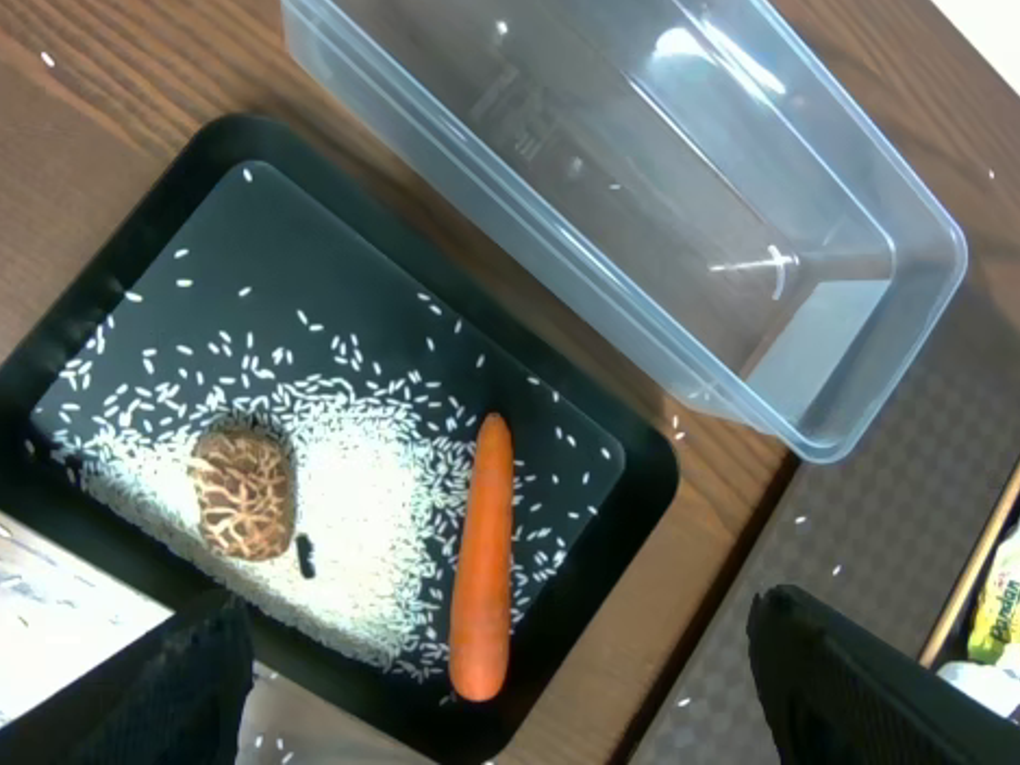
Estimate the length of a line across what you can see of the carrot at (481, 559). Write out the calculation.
Physical size ≈ 13.5 cm
Edge pixels: (478, 701), (484, 422)
Apparent size = sqrt((484 - 478)^2 + (701 - 422)^2) = 279 px
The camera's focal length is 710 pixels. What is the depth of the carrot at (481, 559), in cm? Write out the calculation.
Depth = focal length * physical size / apparent size = 710 * 13.5 / 279 = 34.4 cm
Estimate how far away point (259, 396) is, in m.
0.33
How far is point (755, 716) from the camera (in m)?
0.42
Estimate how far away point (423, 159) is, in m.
0.32
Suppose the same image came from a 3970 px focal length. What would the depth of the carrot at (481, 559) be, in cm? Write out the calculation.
Depth = focal length * physical size / apparent size = 3970 * 13.5 / 279 = 192.1 cm
